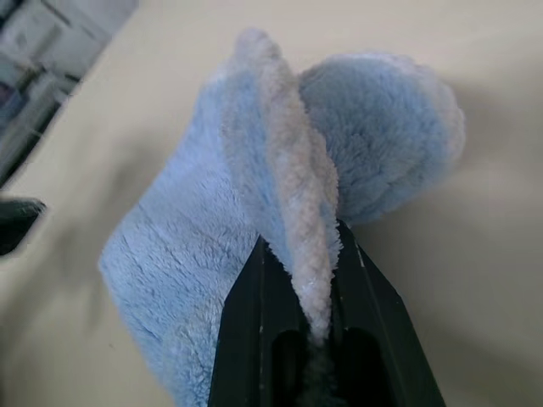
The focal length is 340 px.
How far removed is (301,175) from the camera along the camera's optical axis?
0.060m

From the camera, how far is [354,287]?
0.062 m

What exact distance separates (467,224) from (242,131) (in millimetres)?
65

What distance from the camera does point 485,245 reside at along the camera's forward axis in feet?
0.288

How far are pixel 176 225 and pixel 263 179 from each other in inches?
2.26

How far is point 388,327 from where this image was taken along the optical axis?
0.190 ft

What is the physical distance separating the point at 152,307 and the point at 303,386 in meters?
0.058

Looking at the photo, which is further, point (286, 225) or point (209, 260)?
point (209, 260)

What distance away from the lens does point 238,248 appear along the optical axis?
0.097m

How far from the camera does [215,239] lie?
0.337 ft

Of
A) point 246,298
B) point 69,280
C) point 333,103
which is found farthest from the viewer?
point 69,280

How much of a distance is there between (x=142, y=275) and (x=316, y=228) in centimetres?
7.3

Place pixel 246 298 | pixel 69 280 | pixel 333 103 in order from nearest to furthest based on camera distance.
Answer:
pixel 246 298
pixel 333 103
pixel 69 280

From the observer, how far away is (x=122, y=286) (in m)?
0.115

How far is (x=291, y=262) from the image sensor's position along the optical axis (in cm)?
6.4

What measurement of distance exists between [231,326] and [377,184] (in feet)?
0.167

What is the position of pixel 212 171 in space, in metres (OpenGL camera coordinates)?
(-0.019, 0.011, -0.118)

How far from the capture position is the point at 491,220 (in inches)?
3.48

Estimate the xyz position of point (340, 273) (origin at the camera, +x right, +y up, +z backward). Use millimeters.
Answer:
(14, -13, -63)

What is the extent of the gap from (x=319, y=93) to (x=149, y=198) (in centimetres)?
8.4

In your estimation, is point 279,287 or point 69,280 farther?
point 69,280

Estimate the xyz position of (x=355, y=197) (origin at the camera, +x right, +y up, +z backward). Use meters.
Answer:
(0.023, 0.001, -0.087)

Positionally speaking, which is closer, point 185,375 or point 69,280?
point 185,375
